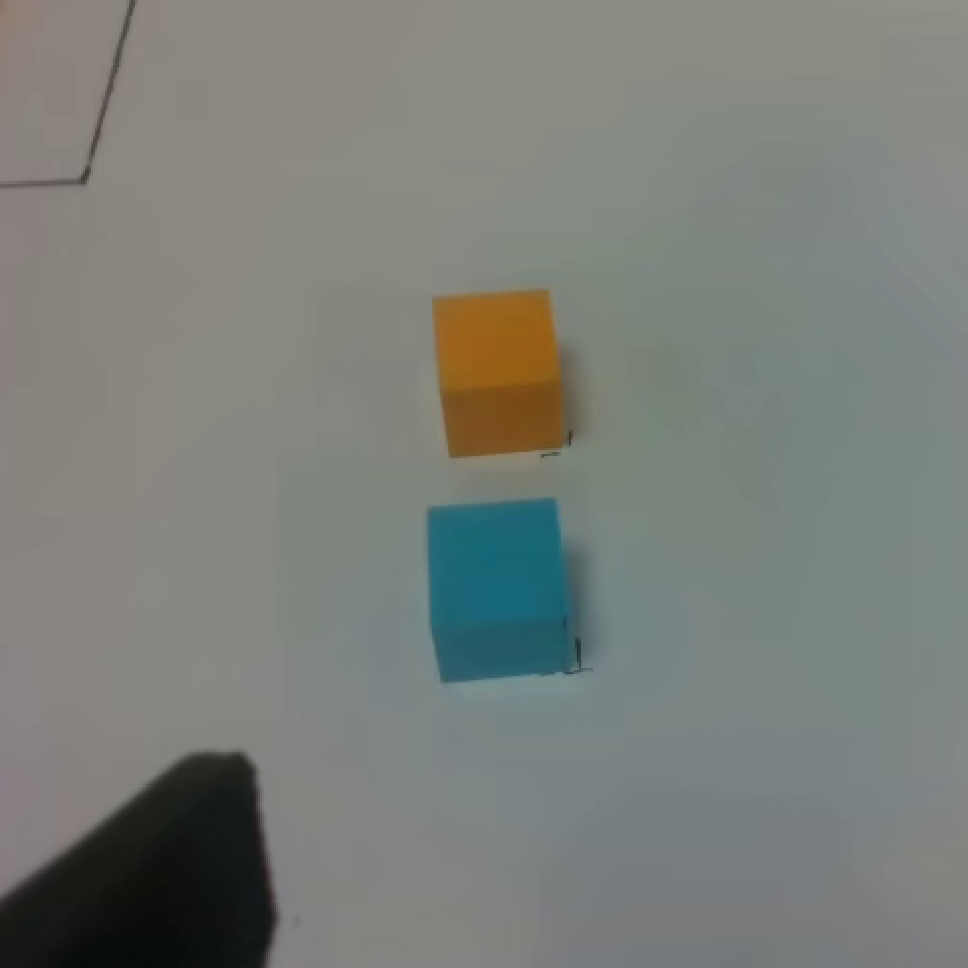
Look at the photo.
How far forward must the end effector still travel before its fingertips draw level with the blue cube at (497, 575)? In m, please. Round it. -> 0.22
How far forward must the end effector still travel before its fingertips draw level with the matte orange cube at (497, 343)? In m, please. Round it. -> 0.29
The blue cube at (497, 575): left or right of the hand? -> left
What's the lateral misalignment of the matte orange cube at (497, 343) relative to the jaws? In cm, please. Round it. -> left: 4
